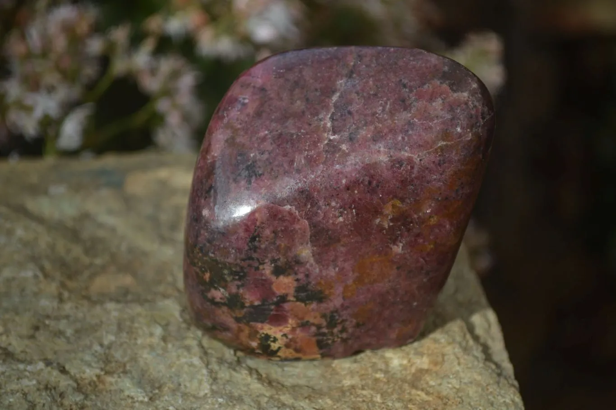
The distance from the point at (326, 313) to the polished rhodonite stone at pixel (334, 200) is 3.1 centimeters.
The distance from the point at (134, 222) to the point at (89, 271) is 3.8 centimeters.
Looking through the camera, the point at (326, 313) is about 25.5 centimeters away.
Relative to the camera, the point at (89, 271) is deeper than the polished rhodonite stone at pixel (334, 200) by 5.6 centimeters.
The distance between the camera and the point at (318, 123) comes out to 25.0 centimeters.
In this image, the depth of the point at (134, 222) is roughly 33.4 centimeters.
